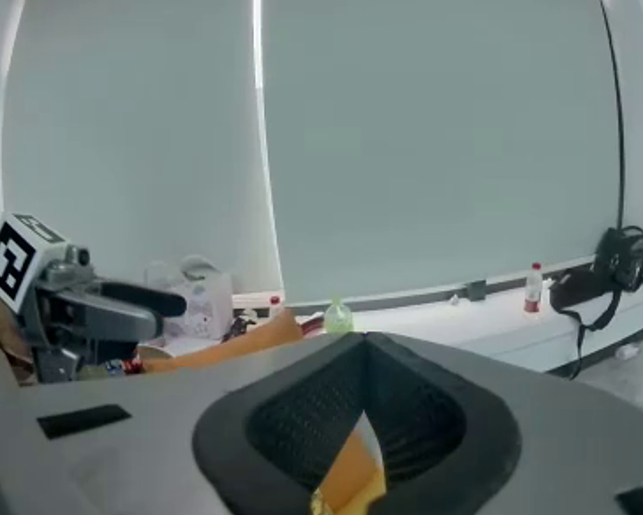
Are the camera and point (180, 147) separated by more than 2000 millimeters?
No
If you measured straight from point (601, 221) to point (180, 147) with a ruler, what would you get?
2053 millimeters
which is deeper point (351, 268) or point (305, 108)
Point (351, 268)
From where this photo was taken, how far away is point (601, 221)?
925 millimeters
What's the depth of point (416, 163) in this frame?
951 millimeters
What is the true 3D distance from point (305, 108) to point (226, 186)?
448 millimeters
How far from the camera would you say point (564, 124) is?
806 millimeters
